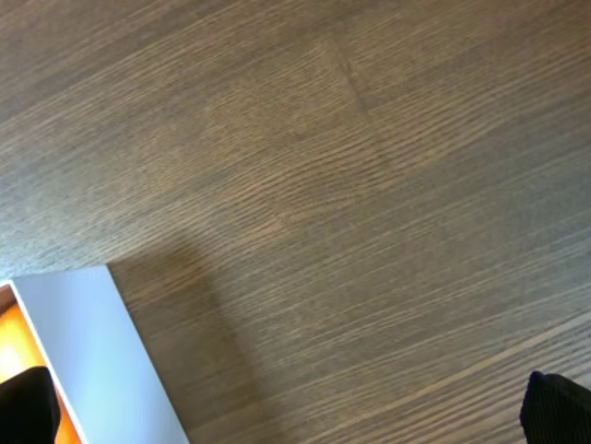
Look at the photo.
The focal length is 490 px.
> How far is the surface at x=478, y=283 located from the surface at x=197, y=324? Measure in millimetres. Roughly is fine.
175mm
> Find the distance between the surface at x=245, y=173 and the camera. Measure in millimetres. Roughly is fine.
310mm
> What's the spatial distance between the surface at x=245, y=173 and the surface at x=346, y=408? Measure in millimetres. Roughly is fine.
158mm
> Tell me the distance from the viewpoint to the surface at x=462, y=270. Measure in millimetres. Roughly is fine.
294mm
> Quick one: depth of the surface at x=182, y=82? Measure in millimetres. Roughly is fine.
316mm
> How far apart, point to point, are the surface at x=182, y=82 and the surface at x=462, y=270? Measure in millimetres. Roughly is fine.
213mm
> What's the camera's distance to the surface at x=346, y=408? Measure in millimetres. Roughly is fine.
299mm
> The surface at x=124, y=176 — depth? Measure in millimetres. Roughly is fine.
319mm
